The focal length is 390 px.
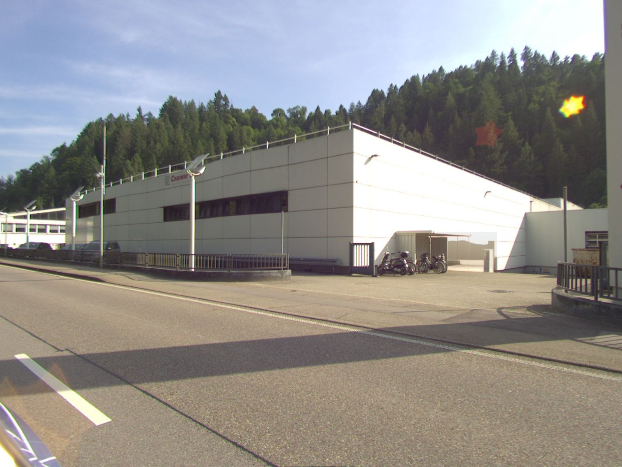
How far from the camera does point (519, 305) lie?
822 cm

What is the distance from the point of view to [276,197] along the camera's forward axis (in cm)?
2328

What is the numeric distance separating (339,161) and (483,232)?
19.2 metres

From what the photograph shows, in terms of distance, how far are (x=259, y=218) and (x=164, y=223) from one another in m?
12.5

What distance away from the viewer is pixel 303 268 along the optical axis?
21.8 metres

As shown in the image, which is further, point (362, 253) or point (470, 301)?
point (362, 253)

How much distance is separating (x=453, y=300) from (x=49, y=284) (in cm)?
1337

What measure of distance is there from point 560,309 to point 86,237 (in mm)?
48125

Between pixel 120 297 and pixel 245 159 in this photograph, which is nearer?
pixel 120 297

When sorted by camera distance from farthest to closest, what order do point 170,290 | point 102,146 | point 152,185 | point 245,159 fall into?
point 152,185
point 245,159
point 102,146
point 170,290

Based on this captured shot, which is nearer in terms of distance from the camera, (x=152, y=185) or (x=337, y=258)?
(x=337, y=258)

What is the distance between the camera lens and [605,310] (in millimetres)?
6240

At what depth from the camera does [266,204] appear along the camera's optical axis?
946 inches

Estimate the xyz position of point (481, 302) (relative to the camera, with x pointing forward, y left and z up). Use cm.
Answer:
(881, -393, -154)

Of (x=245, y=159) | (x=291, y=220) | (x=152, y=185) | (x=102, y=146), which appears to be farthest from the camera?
(x=152, y=185)

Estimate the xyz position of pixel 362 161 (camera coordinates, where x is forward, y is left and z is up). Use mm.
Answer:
(19905, -2680, 3589)

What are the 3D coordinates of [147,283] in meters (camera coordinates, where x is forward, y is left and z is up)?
(13.33, 5.53, -1.65)

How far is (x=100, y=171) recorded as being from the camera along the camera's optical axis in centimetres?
1915

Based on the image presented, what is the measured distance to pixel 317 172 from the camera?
20859mm

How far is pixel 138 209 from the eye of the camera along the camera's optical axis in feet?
116

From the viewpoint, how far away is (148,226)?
34.4 meters

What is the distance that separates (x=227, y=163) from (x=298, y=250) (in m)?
8.37

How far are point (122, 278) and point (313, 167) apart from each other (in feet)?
35.7
